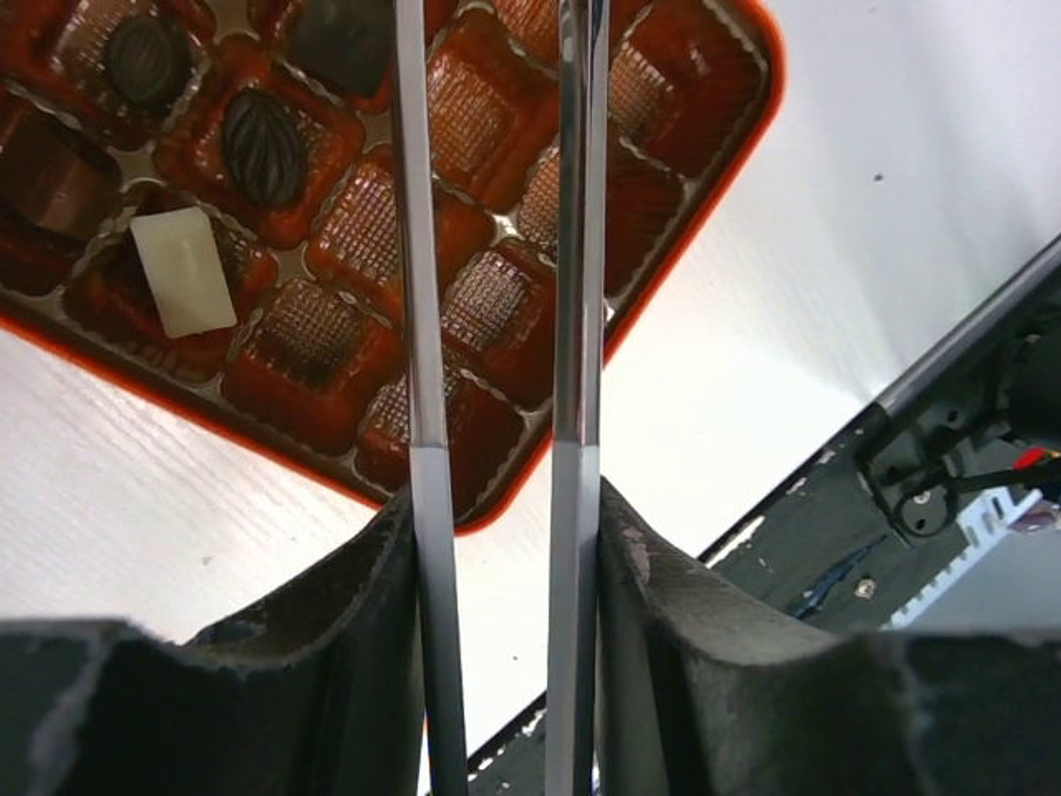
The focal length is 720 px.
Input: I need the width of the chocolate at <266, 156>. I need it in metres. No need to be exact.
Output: around 0.02 meters
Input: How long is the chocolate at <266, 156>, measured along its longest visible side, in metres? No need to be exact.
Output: around 0.03 meters
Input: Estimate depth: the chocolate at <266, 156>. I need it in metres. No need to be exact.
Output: around 0.21 meters
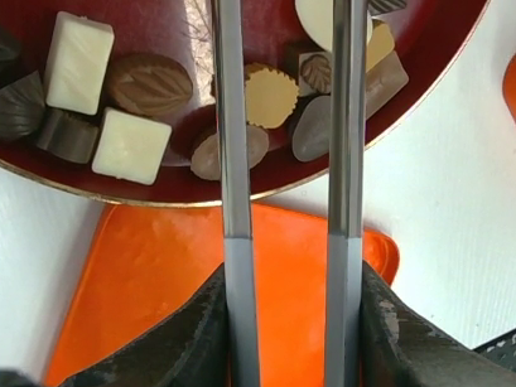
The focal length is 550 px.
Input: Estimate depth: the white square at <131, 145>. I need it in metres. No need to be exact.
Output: around 0.22 meters
